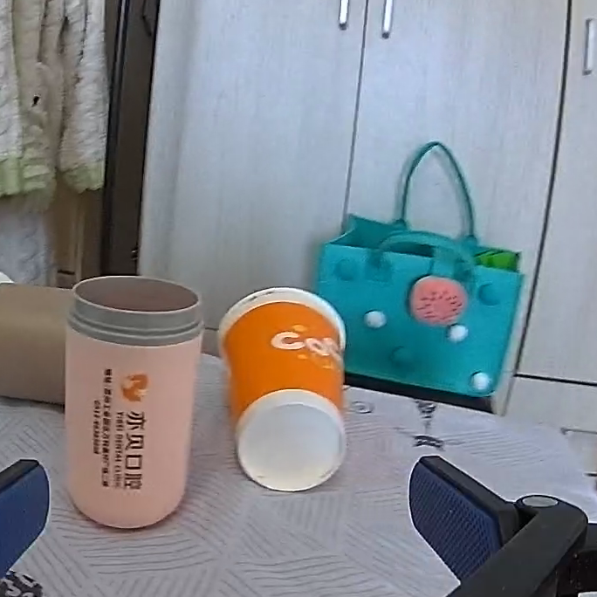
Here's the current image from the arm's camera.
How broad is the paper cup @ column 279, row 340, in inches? 2.6 inches
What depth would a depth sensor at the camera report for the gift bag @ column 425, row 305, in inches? 33.8 inches
